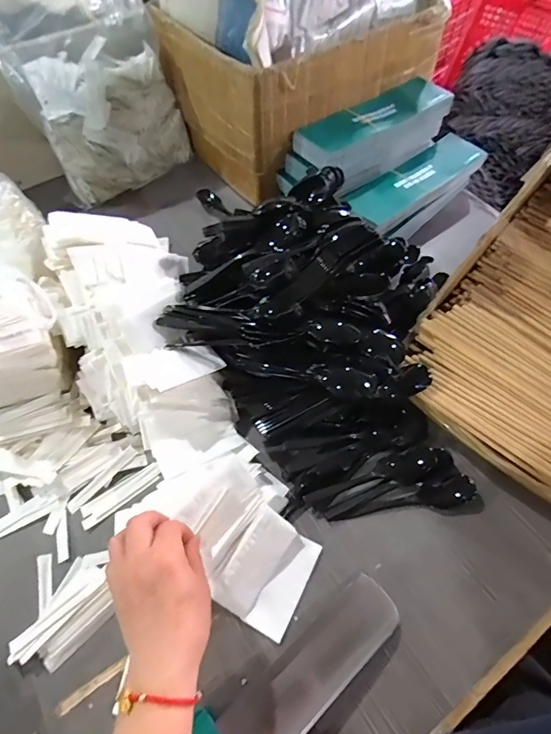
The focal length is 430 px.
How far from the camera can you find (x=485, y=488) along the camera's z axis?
478mm

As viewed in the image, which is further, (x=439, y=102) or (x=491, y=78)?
(x=491, y=78)

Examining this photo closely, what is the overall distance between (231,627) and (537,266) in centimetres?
52.5

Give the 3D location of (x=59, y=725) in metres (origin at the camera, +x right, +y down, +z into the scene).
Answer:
(-0.189, 0.313, 0.373)

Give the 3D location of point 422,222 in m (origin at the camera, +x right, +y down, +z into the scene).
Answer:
(0.251, -0.247, 0.730)

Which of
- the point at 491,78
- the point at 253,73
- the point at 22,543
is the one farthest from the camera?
the point at 491,78

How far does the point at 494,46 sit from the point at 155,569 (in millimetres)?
1716

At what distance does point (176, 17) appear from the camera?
0.66 m

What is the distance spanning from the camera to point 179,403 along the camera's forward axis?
467mm

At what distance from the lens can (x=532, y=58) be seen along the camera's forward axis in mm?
1307

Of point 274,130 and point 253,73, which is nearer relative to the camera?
point 253,73

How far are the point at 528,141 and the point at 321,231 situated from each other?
1267 millimetres

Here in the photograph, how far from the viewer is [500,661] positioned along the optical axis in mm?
394

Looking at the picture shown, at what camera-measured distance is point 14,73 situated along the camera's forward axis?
0.62 metres

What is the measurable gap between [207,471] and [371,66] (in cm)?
66.7

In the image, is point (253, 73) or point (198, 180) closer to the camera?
point (253, 73)

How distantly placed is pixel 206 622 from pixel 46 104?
718 mm

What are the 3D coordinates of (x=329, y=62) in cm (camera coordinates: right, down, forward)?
(7.8, -43.8, 61.4)

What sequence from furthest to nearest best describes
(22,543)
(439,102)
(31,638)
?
(439,102), (22,543), (31,638)

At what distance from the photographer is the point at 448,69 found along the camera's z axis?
148.5cm

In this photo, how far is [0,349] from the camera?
1.474ft

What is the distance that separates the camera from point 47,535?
1.503 feet

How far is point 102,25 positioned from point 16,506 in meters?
0.72
